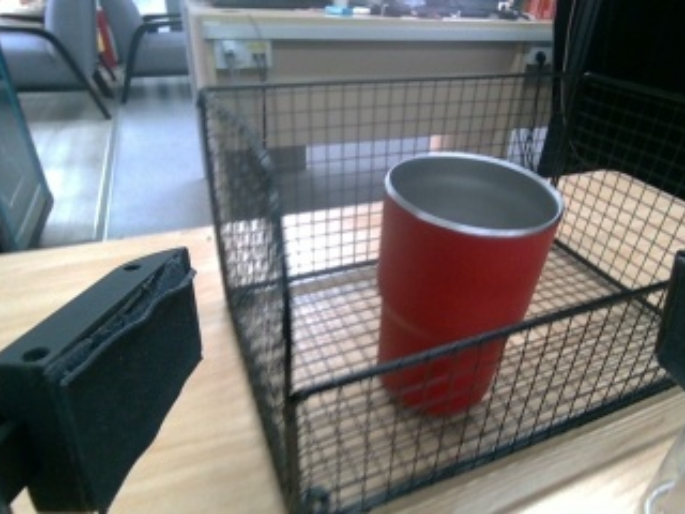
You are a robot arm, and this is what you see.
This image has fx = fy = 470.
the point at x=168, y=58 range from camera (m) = 3.217
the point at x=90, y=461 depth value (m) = 0.062
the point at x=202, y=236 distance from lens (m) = 0.460
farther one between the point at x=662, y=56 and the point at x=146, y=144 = point at x=146, y=144
